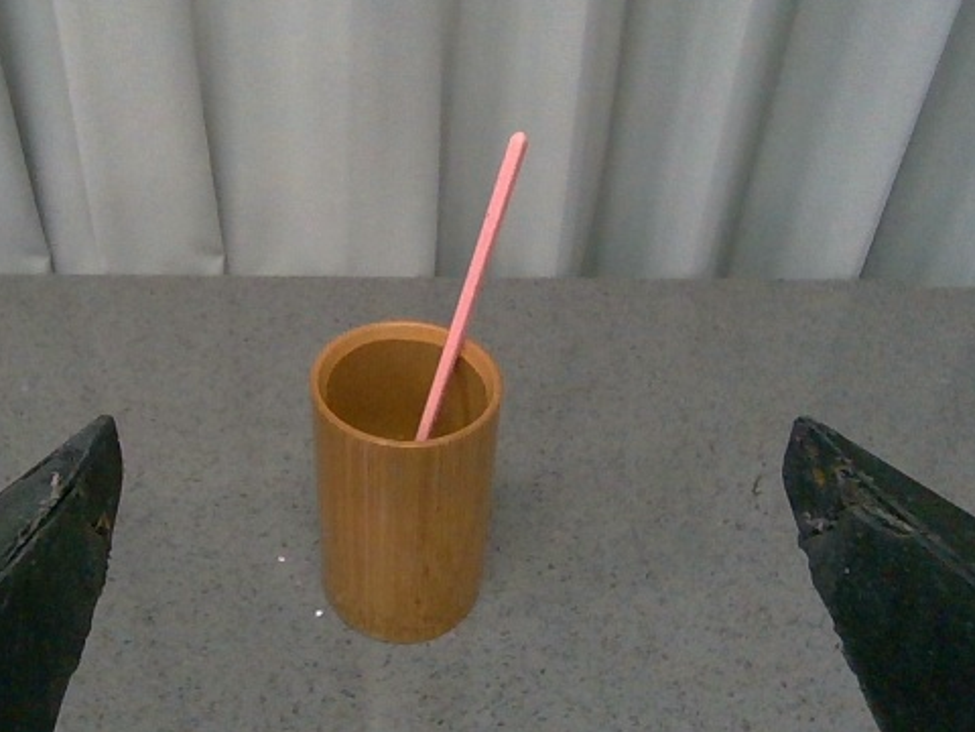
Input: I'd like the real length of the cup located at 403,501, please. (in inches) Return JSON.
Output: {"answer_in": 5.8}
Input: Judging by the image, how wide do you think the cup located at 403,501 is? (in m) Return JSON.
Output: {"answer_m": 0.074}
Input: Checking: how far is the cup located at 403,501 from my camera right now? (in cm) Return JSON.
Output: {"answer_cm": 32.9}
